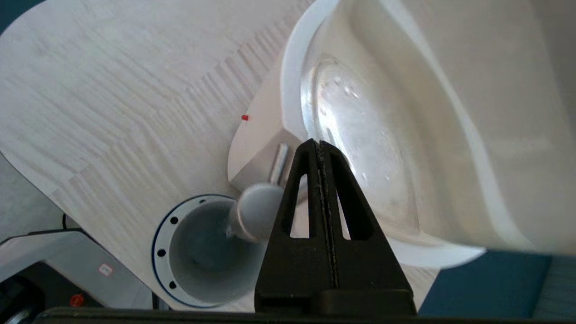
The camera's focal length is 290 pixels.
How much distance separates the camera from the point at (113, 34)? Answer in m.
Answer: about 0.352 meters
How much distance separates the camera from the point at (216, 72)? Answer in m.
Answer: about 0.385 meters
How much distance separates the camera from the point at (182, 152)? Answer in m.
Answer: about 0.351 meters
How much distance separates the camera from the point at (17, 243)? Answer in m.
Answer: about 0.713 meters
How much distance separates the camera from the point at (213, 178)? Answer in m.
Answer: about 0.357 meters
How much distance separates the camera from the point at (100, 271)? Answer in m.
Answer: about 0.748 meters
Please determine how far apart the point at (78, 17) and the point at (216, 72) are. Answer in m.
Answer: about 0.167 meters
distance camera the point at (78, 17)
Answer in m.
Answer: about 0.342 meters
